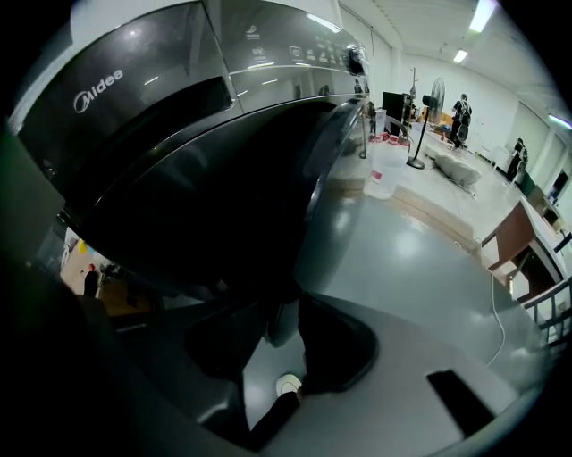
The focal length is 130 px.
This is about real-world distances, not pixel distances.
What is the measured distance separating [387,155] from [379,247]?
0.676 meters

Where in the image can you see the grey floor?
[420,260]

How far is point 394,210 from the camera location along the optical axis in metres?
0.913

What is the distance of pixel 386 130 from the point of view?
1.356 metres

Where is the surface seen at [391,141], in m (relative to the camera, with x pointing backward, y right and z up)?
(-0.735, 0.750, 0.613)

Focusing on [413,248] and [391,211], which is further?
[391,211]

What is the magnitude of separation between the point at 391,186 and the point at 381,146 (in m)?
0.334

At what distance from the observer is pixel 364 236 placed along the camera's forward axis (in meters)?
0.786

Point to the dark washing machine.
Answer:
(180, 108)

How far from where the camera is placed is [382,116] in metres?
1.173

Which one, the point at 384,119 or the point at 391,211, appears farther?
the point at 384,119

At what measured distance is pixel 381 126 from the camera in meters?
1.246

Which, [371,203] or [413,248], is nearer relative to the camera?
[413,248]

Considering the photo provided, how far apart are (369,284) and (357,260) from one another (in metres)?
0.145

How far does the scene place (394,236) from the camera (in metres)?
0.748

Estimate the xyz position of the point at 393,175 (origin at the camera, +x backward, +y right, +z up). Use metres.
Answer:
(-0.854, 0.820, 0.395)

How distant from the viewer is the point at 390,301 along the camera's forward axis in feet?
1.720

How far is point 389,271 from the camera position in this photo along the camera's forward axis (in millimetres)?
618

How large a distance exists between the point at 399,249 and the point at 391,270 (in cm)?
16.8
